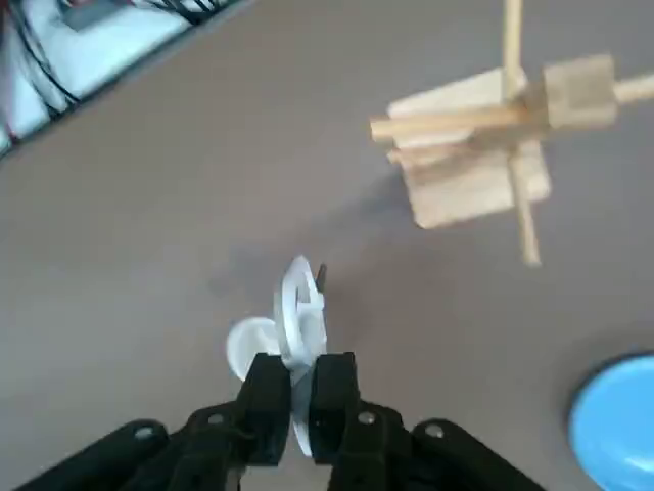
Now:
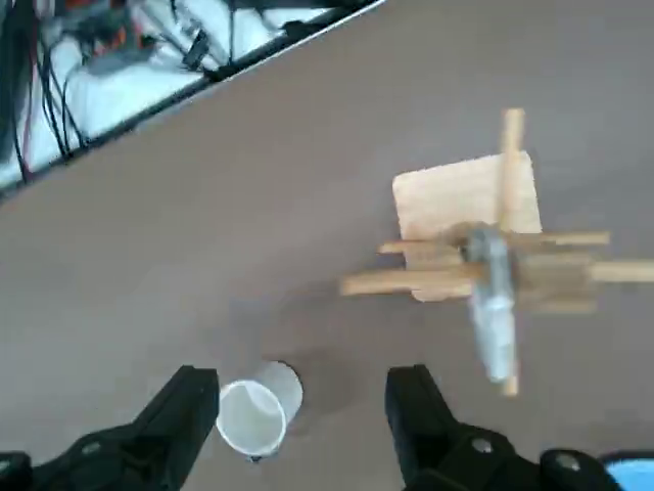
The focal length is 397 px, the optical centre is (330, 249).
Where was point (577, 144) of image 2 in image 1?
[571, 54]
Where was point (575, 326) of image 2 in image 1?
[578, 238]
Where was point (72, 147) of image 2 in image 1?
[59, 107]
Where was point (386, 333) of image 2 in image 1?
[393, 264]
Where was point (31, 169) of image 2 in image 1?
[18, 134]
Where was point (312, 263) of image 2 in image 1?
[313, 201]
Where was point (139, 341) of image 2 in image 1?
[145, 298]
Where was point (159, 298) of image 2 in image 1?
[162, 252]
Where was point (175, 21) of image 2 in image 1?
out of view
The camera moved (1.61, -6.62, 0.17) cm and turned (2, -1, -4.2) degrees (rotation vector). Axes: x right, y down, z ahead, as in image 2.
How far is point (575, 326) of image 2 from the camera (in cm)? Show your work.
Same point in image 1: (578, 238)
Lens distortion: small
Without the rotation = (578, 238) rotated by (-2, 1, 4.2) degrees = (587, 270)
Disparity in y = 270 - 326 = -56 px
Pixels from centre = 270 - 249 = 21 px
Depth = (focal length * move down - pixels from centre * move ahead) / disparity = (397 * (-6.62) - 21 * 0.17) / (-56) = (-2628.14 - 3.57) / (-56) = -2631.71 / (-56) = 47.0 cm
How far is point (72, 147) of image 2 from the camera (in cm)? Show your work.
Same point in image 1: (59, 107)
Lens distortion: small
Without the rotation = (59, 107) rotated by (-2, 1, 4.2) degrees = (83, 105)
Disparity in y = 105 - 147 = -42 px
Pixels from centre = 105 - 249 = -144 px
Depth = (focal length * move down - pixels from centre * move ahead) / disparity = (397 * (-6.62) - (-144) * 0.17) / (-42) = (-2628.14 - (-24.48)) / (-42) = -2603.66 / (-42) = 62.0 cm
